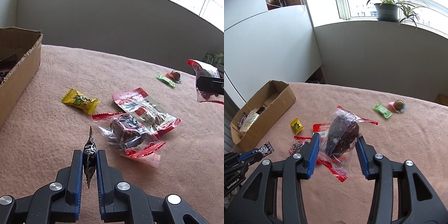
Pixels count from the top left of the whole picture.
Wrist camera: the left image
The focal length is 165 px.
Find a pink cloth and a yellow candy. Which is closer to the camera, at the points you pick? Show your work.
Pink cloth: pixel (185, 156), depth ~ 19.9 cm
Yellow candy: pixel (80, 101), depth ~ 22.0 cm
Compare the depths: 19.9 < 22.0
Closer to the camera: pink cloth
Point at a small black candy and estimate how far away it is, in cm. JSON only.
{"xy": [89, 160], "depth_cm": 10.6}
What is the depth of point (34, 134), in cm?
17.6
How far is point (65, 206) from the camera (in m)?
0.07
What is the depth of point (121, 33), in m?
0.71
